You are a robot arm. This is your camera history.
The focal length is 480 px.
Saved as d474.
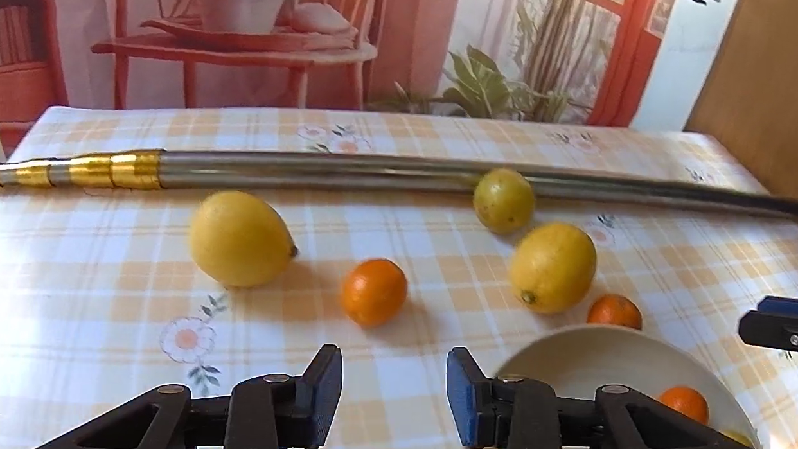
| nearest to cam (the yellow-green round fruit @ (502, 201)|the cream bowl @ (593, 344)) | the cream bowl |
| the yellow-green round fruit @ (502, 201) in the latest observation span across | 47 millimeters |
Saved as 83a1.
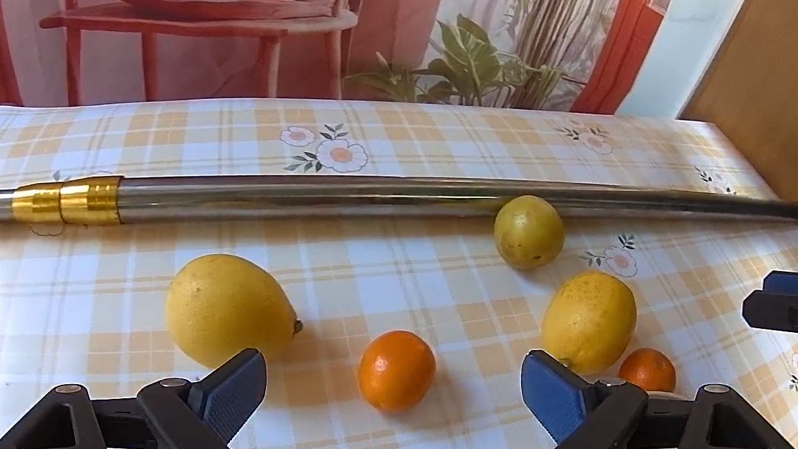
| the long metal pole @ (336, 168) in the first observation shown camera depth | 356 millimeters |
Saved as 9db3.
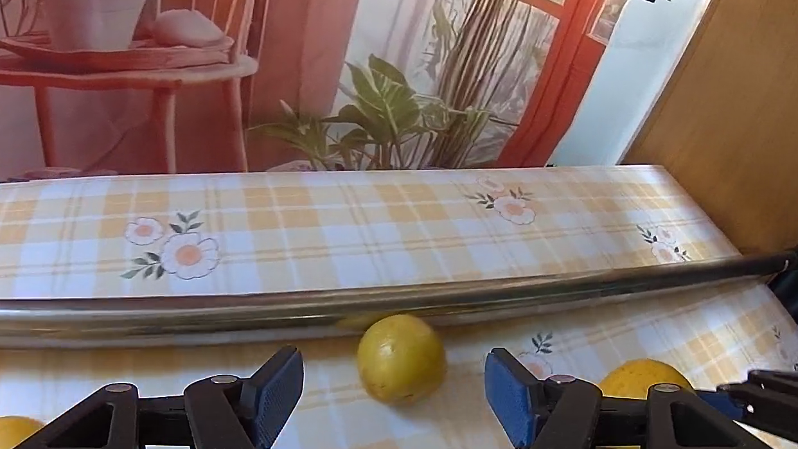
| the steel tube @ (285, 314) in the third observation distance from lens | 246 millimeters |
